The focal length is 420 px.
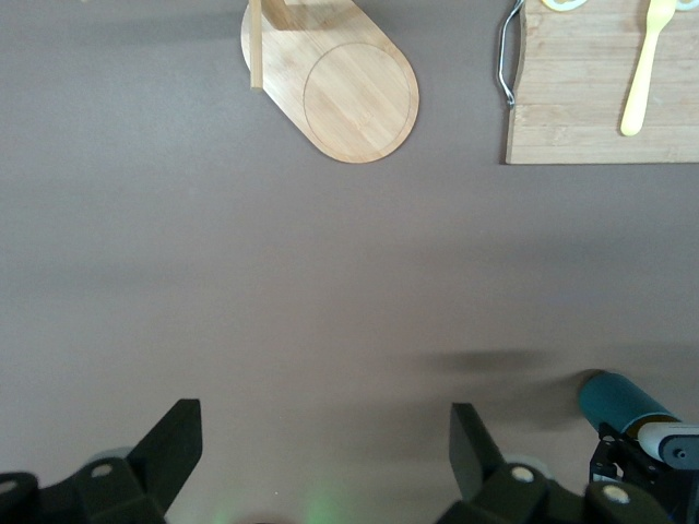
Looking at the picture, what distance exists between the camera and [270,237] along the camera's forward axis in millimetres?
531

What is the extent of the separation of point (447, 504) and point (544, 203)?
0.477 m

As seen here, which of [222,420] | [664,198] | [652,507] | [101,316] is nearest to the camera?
[652,507]

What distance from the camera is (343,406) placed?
1.977 feet

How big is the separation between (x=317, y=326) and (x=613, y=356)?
1.338ft

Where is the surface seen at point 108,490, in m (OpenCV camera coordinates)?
(-0.057, 0.053, 0.098)

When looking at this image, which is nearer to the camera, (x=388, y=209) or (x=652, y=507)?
(x=652, y=507)

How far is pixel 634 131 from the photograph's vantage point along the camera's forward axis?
47.0 cm

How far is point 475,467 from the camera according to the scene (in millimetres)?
117

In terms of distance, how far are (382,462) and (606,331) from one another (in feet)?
1.204

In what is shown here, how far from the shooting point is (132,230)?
52.9cm

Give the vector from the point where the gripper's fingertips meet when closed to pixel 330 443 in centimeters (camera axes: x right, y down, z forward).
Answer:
(-2.3, 19.9, 45.7)

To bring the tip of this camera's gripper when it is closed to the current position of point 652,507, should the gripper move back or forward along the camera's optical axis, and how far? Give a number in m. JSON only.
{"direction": "back", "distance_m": 0.072}

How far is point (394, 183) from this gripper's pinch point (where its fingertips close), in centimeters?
38.7

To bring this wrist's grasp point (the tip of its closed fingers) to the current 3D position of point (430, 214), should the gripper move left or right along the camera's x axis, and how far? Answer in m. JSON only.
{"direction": "right", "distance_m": 0.106}

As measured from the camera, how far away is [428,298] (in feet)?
1.816

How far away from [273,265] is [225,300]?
82 mm

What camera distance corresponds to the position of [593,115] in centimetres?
47.0

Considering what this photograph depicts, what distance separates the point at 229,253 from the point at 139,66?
0.773 feet

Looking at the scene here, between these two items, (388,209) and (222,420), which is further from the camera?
(222,420)

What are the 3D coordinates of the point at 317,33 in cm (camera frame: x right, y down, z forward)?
(-3.9, -25.3, 45.5)

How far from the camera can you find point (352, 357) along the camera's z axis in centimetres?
57.9

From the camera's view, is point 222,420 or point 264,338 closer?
point 264,338

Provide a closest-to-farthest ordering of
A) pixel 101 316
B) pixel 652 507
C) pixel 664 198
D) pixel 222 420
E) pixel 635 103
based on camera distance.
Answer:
pixel 652 507 → pixel 635 103 → pixel 664 198 → pixel 101 316 → pixel 222 420

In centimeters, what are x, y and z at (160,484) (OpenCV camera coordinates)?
(-5.5, 6.2, 12.0)

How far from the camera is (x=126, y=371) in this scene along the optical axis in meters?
0.588

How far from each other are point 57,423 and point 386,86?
0.652 meters
